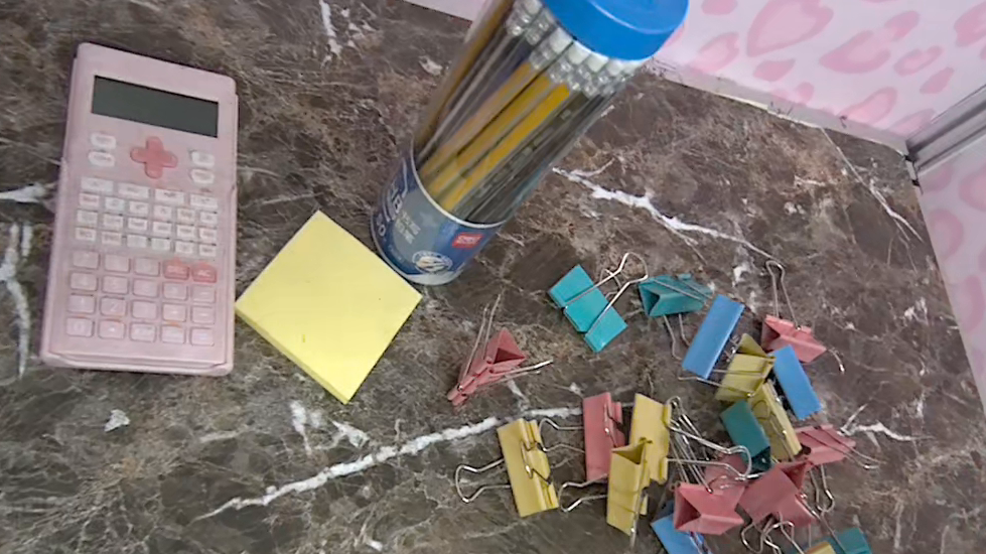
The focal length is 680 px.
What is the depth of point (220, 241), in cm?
35.1
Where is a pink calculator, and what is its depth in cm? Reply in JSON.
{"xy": [145, 204], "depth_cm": 33.7}
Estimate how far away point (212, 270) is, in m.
0.34
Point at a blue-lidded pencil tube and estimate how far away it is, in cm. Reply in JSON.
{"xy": [581, 11], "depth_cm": 24.0}
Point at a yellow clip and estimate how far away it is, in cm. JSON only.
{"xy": [528, 464], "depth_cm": 37.4}
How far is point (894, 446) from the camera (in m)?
0.57
